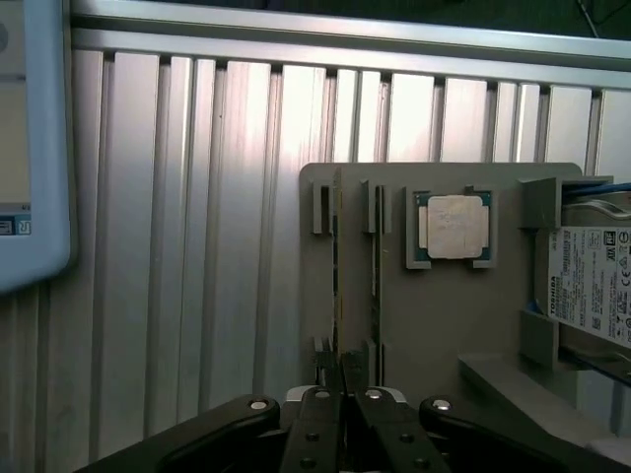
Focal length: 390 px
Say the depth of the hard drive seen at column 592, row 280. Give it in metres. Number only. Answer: 0.221
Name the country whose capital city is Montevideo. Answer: Montevideo is the capital of Uruguay.
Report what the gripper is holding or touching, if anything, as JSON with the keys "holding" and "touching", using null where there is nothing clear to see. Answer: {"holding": null, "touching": null}
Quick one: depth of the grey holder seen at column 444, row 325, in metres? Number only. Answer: 0.282
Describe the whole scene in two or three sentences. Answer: A grey plastic fixture sits on a ribbed silver metal surface, holding a square processor, with thin upright parts in slots to its left and a Toshiba-labelled drive at the right edge. Part of a light blue device with a screen is visible at the upper left. The black gripper reaches in from the bottom of the view.
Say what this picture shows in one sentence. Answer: A black gripper is seen from above a ribbed metal surface, with a grey plastic fixture that holds a square silver processor and other computer parts.
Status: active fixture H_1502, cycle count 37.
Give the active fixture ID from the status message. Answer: H_1502
